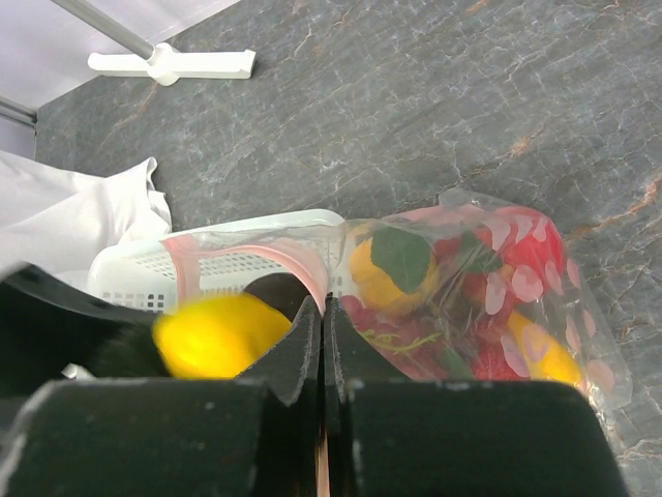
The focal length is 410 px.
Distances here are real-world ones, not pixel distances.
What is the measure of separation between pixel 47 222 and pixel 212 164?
24.0cm

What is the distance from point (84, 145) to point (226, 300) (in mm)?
675

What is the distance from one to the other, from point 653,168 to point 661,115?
0.154ft

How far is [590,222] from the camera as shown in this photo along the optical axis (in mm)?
353

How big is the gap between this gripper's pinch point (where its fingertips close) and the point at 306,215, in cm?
21.9

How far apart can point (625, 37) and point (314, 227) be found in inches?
13.02

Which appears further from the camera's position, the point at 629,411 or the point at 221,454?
the point at 629,411

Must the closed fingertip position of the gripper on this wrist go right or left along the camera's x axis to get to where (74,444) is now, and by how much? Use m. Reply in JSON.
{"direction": "left", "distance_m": 0.018}

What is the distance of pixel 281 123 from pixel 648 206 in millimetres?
400

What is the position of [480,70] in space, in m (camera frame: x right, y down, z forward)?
(0.158, -0.186, 0.419)

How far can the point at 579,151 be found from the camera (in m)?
0.37

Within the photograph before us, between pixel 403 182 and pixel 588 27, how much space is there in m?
0.22

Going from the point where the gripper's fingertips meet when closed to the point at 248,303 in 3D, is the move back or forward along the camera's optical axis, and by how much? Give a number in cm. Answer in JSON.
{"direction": "forward", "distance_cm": 5.5}

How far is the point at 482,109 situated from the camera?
1.351 feet

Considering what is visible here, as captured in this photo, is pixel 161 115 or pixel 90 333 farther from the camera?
pixel 161 115

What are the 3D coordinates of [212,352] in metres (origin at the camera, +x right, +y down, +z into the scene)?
(-0.052, 0.046, 0.181)

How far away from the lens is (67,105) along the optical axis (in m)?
0.76

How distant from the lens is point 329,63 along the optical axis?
0.51 m

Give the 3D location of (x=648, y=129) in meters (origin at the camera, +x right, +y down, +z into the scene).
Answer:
(0.276, -0.103, 0.345)

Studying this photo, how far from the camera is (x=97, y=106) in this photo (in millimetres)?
714

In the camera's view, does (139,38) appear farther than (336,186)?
Yes

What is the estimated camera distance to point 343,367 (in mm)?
84

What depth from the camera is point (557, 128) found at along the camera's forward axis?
378mm

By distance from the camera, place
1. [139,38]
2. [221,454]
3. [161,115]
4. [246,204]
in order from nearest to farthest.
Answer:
[221,454]
[246,204]
[139,38]
[161,115]

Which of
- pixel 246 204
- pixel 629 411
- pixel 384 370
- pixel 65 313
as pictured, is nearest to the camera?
pixel 384 370

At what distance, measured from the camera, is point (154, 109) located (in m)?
0.64

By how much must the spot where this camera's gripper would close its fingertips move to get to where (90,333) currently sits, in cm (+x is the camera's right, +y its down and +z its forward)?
(-10.3, 1.6, 2.7)
